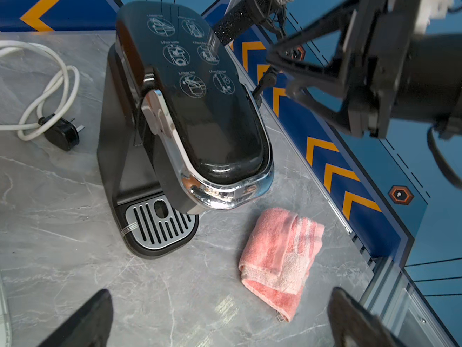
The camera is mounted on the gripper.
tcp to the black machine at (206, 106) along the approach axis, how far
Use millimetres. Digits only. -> 126
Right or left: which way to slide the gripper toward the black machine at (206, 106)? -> left
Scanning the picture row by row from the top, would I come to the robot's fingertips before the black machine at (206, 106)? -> no
